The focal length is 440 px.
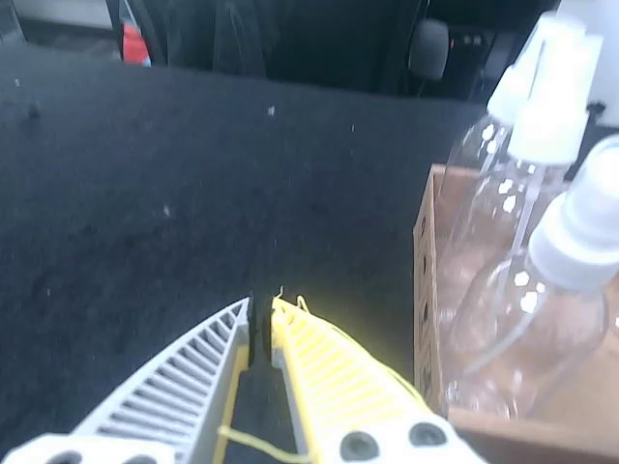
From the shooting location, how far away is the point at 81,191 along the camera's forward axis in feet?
1.02

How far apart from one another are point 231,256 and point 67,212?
120mm

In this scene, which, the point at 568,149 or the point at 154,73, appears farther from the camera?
the point at 154,73

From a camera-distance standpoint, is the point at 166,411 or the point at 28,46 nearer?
the point at 166,411

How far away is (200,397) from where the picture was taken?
87 millimetres

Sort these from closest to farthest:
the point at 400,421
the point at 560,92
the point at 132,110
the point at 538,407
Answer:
the point at 400,421 → the point at 560,92 → the point at 538,407 → the point at 132,110

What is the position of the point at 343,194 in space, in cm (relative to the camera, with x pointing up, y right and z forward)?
(2.3, 3.2, 31.3)

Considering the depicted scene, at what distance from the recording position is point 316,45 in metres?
0.61

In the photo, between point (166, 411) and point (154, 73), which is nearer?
point (166, 411)

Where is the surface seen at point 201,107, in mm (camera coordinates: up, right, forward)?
(107, -87, 395)

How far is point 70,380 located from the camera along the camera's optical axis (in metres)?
0.21

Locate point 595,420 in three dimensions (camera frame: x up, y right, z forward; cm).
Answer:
(-8.9, 13.7, 20.2)

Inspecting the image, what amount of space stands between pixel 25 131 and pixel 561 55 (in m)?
0.38

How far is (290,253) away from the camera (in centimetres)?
27.2

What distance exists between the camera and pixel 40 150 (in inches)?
13.61

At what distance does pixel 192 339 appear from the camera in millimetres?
104

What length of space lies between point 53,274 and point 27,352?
0.168 feet

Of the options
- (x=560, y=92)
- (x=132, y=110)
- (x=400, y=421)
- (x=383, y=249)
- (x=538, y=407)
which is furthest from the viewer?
(x=132, y=110)

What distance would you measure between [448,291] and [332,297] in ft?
0.21

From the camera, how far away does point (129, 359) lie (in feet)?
0.72

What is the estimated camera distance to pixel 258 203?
0.30m

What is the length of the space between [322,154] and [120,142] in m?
0.16

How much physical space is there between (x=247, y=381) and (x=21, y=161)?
254 mm
